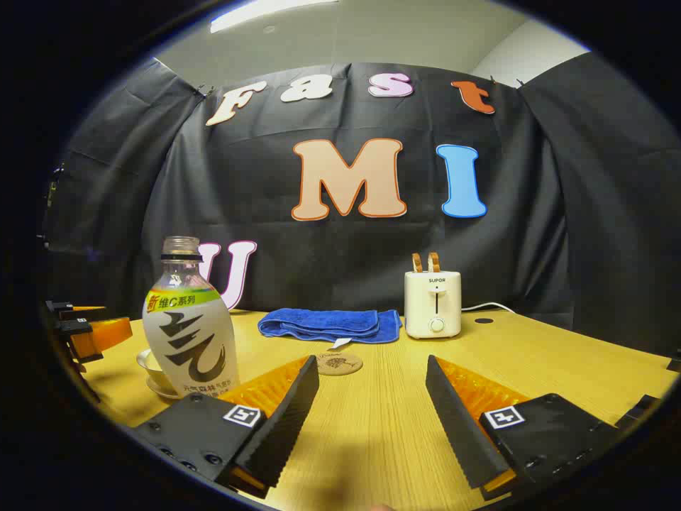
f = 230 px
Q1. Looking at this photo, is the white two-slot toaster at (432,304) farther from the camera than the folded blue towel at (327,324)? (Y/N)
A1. N.

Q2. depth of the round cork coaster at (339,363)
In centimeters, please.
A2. 31.8 centimeters.

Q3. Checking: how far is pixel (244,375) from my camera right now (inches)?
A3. 10.6 inches.

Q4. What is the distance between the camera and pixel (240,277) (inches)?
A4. 26.5 inches.

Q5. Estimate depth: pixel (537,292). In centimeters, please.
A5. 50.7 centimeters.

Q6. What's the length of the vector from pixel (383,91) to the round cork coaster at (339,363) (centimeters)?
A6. 104.8 centimeters.

